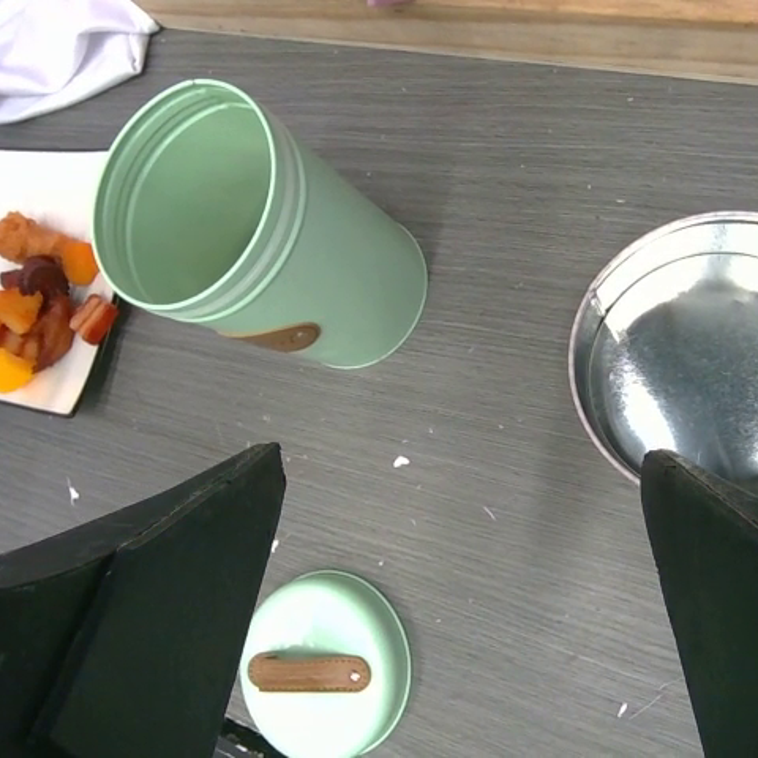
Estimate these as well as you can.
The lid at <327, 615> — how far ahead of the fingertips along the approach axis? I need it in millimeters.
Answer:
47
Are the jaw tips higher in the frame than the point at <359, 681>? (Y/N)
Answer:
Y
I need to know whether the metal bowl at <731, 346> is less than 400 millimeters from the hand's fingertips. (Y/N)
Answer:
Y
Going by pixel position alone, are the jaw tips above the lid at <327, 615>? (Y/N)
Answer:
Y
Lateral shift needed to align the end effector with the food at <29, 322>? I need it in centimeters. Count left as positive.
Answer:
32.1
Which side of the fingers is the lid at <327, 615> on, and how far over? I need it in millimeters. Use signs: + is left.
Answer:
80
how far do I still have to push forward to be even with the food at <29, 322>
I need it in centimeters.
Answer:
24.2
